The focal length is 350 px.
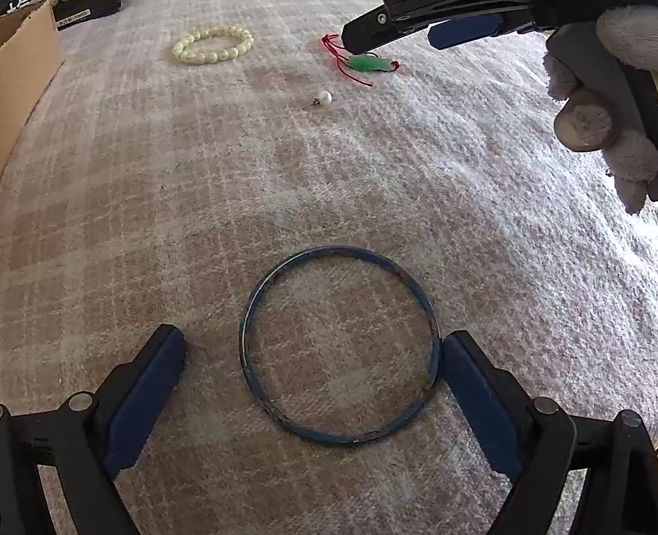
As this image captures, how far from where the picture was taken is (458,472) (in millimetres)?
94

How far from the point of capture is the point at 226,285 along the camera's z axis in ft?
0.392

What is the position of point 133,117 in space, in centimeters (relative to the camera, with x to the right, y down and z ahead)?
(-10.8, -8.1, 15.7)

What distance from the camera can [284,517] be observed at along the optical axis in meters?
0.084

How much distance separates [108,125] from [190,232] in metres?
0.097

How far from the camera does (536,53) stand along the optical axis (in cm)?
28.5

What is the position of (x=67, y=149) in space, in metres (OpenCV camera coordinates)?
(-0.143, -0.062, 0.142)

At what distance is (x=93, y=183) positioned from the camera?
0.133 meters

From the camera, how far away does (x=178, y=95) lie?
0.554 ft

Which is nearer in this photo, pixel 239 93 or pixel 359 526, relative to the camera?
pixel 359 526

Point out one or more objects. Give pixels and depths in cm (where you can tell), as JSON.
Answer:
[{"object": "small pearl earring", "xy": [323, 97], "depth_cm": 17.4}, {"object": "blue bangle", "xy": [338, 344]}, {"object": "blanket", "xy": [505, 230], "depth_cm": 14.7}]

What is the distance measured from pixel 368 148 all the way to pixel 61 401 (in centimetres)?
17.2

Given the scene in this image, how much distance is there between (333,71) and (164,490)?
9.09 inches

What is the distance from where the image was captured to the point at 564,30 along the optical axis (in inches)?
3.85

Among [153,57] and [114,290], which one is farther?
[153,57]

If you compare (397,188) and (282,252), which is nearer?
(282,252)

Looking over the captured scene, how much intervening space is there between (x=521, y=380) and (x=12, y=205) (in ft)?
0.810

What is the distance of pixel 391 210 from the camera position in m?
0.144
